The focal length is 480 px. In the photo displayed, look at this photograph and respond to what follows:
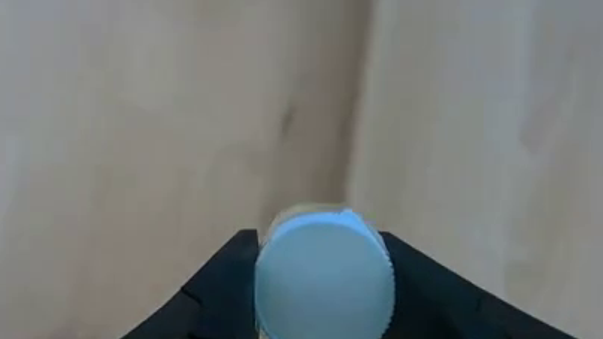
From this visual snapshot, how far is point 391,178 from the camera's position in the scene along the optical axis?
25.9cm

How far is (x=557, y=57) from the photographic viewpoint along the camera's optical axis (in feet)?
0.930

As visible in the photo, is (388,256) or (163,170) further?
(163,170)

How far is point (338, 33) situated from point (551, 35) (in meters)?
0.122

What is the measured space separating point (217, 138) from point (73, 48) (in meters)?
0.097

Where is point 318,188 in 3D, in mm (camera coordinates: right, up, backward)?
(10, -12, -297)

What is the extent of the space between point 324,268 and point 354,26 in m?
0.247

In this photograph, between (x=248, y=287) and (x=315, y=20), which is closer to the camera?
(x=248, y=287)

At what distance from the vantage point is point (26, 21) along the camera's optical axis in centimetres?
26.6

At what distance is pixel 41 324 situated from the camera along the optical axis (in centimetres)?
25.9

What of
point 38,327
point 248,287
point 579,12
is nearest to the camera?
point 248,287

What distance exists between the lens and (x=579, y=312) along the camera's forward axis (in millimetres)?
277

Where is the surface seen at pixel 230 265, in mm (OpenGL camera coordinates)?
(-13, -17, -84)

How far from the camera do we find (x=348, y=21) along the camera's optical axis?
30.7cm

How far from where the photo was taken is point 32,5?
0.268m

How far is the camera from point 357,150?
25.6 cm

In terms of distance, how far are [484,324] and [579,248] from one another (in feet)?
0.827

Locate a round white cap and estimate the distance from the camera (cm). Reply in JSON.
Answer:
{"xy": [324, 285], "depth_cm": 8.7}
